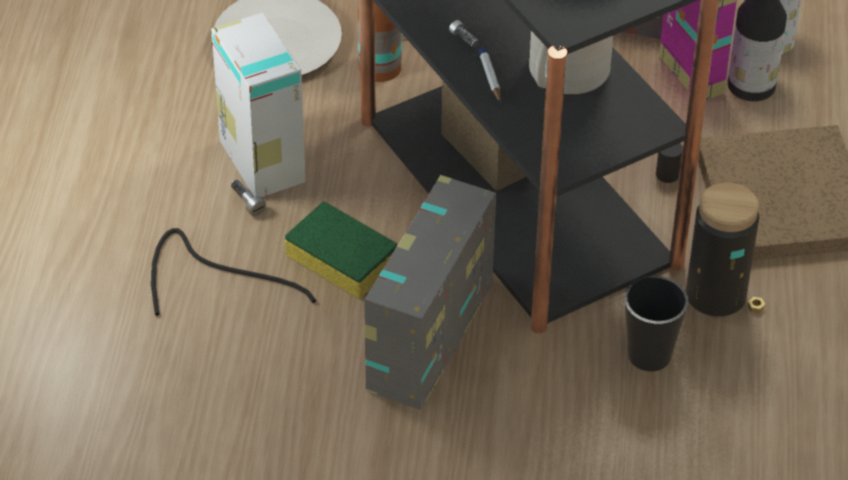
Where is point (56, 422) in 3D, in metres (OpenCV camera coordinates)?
(-0.391, 0.194, 2.598)

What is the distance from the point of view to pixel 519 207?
2.806 meters

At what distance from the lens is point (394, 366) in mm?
2579

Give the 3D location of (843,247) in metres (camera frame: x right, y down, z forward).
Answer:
(0.476, 0.009, 2.771)

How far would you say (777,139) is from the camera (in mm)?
2865

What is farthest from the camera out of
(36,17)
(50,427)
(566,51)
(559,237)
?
(36,17)

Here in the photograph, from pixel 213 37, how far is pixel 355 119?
0.236 meters

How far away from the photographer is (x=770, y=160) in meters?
2.841

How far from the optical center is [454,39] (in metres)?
2.700

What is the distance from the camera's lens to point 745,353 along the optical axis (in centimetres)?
267.2

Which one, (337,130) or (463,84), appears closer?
(463,84)

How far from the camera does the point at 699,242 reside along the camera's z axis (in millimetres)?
2636

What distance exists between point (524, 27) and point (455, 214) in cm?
24.9

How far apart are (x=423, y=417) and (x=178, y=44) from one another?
0.656m

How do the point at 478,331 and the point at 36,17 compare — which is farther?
the point at 36,17

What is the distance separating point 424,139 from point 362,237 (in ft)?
0.638

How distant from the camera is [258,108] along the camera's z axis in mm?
2722

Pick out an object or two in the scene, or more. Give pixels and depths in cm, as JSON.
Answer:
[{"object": "box", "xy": [259, 104], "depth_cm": 271.8}]
